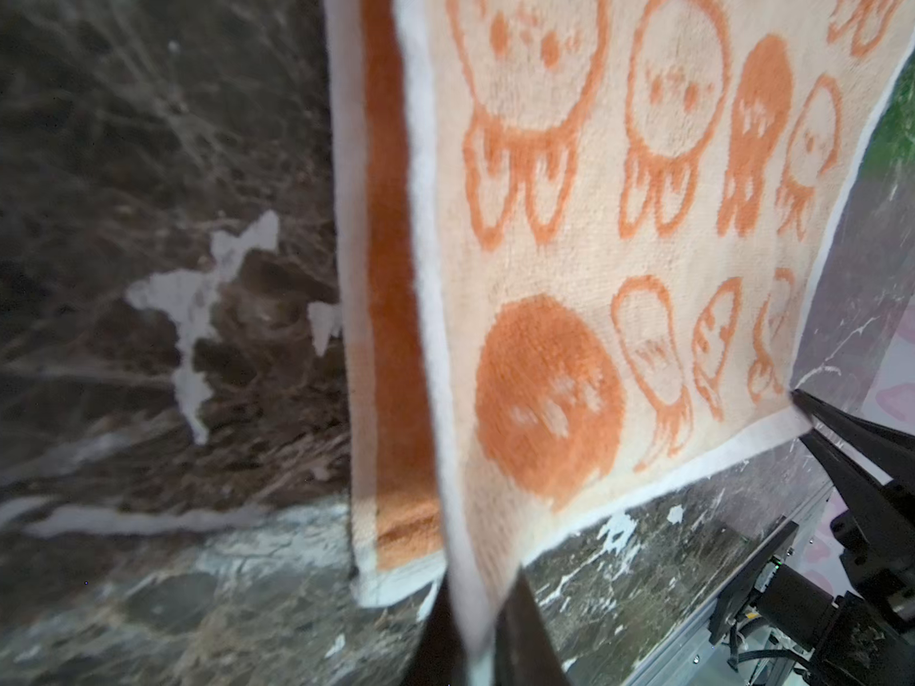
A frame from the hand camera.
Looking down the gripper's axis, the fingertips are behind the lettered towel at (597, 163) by 51 mm.
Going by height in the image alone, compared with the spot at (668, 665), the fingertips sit higher.
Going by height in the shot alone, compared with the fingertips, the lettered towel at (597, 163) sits higher.
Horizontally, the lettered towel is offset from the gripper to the right.
